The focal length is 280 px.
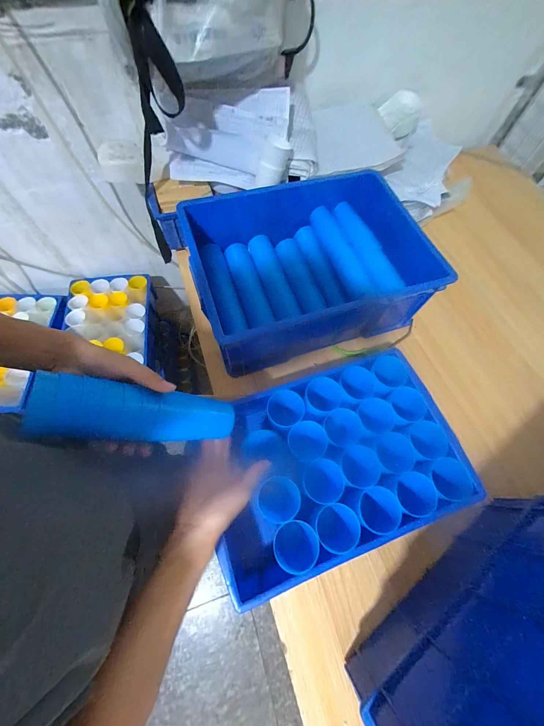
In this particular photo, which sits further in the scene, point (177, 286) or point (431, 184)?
point (177, 286)

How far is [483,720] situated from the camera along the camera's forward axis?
25.5 cm

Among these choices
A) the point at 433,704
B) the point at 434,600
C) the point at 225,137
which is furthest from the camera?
the point at 225,137

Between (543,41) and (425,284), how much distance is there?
3.936ft

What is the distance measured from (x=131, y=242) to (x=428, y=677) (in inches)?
45.23

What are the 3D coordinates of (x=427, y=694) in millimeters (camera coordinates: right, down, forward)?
(171, 366, 305)

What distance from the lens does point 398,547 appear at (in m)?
0.482

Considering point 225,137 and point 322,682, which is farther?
point 225,137

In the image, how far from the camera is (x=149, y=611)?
0.893 ft

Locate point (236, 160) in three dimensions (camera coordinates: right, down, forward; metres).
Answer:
(-0.079, -0.451, 0.615)

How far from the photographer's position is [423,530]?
0.491 meters

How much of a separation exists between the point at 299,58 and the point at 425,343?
2.345ft

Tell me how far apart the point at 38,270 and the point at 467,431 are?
129.9 centimetres

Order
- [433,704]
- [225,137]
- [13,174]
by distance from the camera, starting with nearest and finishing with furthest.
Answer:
1. [433,704]
2. [225,137]
3. [13,174]

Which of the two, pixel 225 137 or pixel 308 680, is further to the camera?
pixel 225 137

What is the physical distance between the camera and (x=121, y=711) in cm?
23.7

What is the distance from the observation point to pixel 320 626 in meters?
0.438

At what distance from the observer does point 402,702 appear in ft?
1.027

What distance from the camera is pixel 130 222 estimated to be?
839 mm

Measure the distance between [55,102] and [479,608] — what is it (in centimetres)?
116.5

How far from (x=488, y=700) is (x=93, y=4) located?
1.106m

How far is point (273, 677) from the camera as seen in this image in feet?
3.067

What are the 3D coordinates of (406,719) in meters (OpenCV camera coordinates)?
(0.144, 0.380, 0.295)
